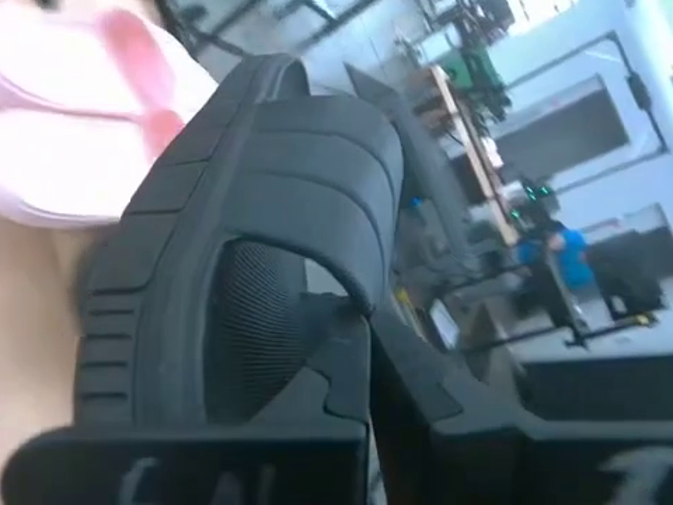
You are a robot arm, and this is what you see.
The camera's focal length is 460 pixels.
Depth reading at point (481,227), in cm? 297 centimetres
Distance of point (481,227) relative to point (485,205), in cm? 15 centimetres
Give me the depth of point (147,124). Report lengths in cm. 38 centimetres
